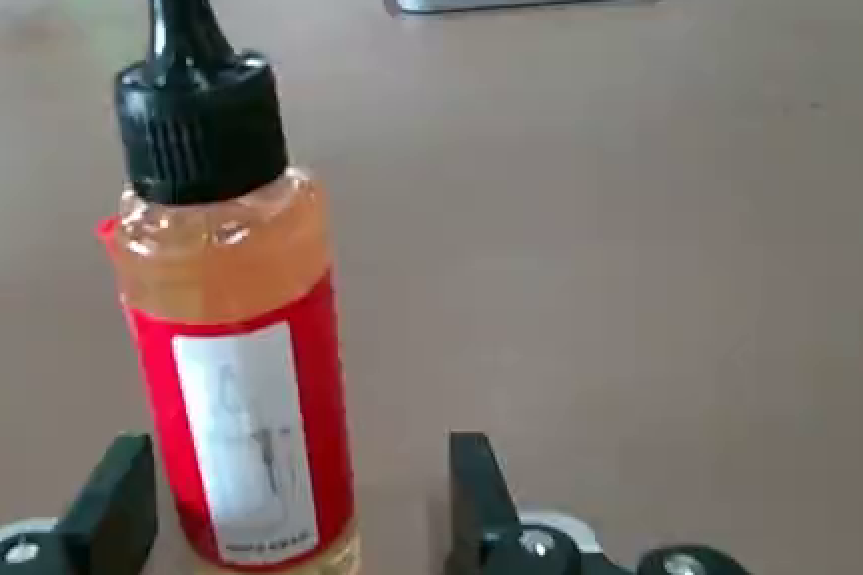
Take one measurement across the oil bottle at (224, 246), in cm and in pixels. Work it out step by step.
Real size ≈ 3.1 cm
Endpoints: (116, 275), (325, 221)
Size in pixels = √((325 − 116)² + (275 − 221)²) = 216 px
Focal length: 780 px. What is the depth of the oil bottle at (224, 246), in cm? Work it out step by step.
Distance from the camera = focal length × real size ÷ size in pixels = 780 × 3.1 ÷ 216 = 11.2 cm
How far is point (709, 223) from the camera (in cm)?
25.7
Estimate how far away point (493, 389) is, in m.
0.194
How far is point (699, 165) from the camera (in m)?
0.298
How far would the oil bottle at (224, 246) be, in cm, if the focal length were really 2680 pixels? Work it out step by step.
Distance from the camera = focal length × real size ÷ size in pixels = 2680 × 3.1 ÷ 216 = 38.5 cm
